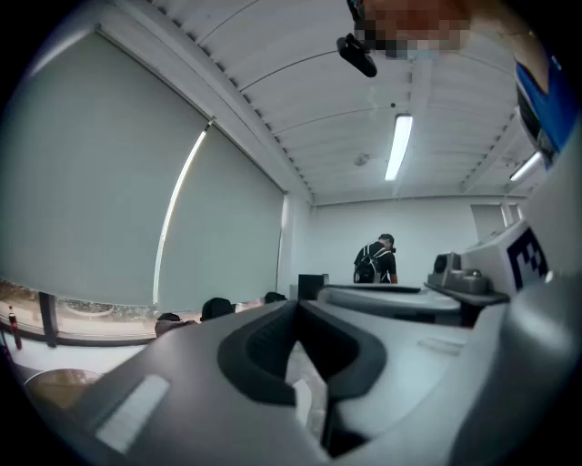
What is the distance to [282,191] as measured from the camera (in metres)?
2.58

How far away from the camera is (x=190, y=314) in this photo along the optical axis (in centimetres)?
97.6

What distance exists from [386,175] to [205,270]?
8.659ft

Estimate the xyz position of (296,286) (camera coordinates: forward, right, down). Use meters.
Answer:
(2.424, 0.066, 0.969)

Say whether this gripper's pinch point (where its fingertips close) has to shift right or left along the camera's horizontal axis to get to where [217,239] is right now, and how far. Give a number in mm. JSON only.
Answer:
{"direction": "left", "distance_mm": 763}

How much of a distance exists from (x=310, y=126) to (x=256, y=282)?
2231 mm

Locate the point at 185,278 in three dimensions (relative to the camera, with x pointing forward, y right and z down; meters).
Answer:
(0.954, -0.902, 0.384)

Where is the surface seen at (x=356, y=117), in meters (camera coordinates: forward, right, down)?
(1.313, 0.785, -1.430)

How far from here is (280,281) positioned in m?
2.24

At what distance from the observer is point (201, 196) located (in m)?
1.12

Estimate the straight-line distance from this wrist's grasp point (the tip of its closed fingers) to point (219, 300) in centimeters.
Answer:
138.9

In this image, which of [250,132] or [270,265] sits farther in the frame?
[270,265]

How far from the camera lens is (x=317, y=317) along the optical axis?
88 mm

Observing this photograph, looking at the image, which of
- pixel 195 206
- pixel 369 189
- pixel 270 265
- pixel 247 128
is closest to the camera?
pixel 195 206

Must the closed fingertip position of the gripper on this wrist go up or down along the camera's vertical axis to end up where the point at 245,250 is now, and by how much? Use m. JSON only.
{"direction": "down", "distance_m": 0.165}

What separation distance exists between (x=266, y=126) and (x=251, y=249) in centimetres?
167.9

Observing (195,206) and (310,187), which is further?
(310,187)

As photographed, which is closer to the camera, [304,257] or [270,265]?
[270,265]

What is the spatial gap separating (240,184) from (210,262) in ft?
3.24

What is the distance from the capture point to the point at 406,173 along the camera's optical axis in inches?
81.21

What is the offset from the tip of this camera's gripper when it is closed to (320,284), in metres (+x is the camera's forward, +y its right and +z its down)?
(1.767, 0.394, 0.677)

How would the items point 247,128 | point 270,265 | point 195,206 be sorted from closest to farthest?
point 195,206 < point 247,128 < point 270,265

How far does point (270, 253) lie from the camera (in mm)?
2165

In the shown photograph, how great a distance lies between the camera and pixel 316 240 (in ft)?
10.78

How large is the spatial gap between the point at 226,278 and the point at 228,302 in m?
0.27

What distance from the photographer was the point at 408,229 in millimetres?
2565

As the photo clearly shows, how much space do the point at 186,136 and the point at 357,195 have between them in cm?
329.4
